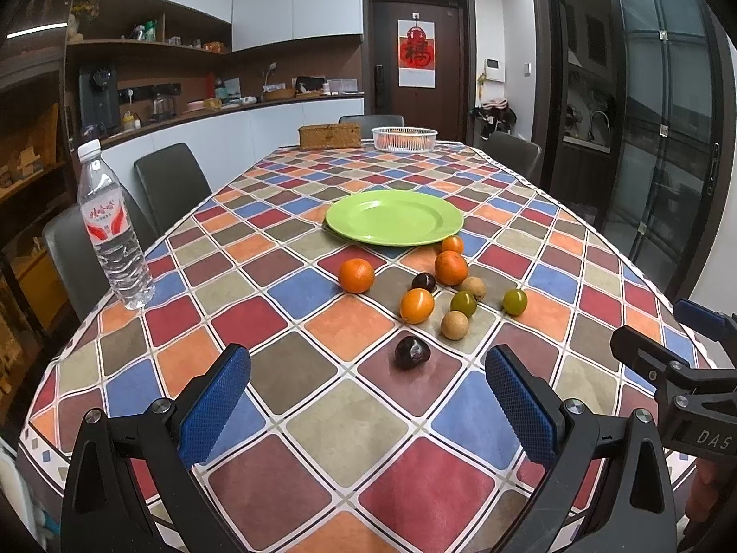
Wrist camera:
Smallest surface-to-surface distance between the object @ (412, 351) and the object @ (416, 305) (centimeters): 3.3
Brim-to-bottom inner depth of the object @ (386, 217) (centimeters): 1.5
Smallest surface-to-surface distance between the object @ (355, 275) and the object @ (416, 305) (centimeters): 4.6
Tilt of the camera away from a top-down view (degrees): 55
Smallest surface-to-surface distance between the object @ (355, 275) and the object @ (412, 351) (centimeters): 8.6
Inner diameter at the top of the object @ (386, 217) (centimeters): 19.1
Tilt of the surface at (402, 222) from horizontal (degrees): 1
